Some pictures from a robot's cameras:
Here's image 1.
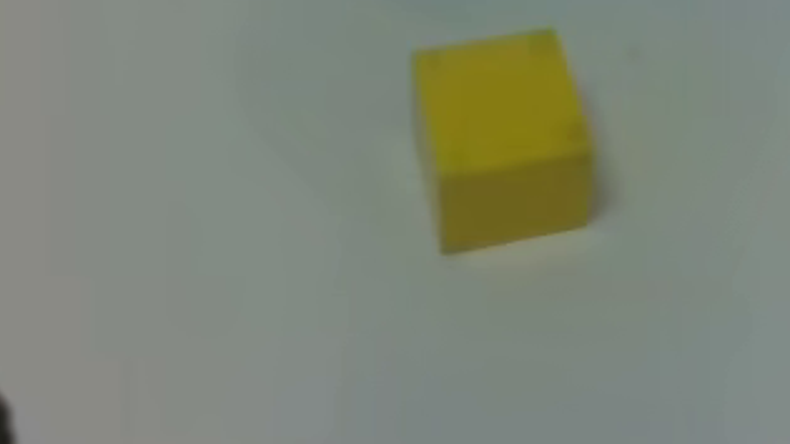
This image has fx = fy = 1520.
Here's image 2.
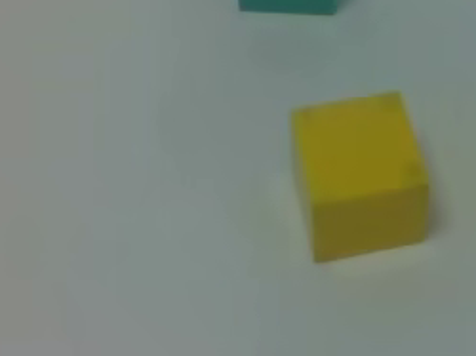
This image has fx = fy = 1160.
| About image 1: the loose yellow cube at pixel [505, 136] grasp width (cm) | 4 |
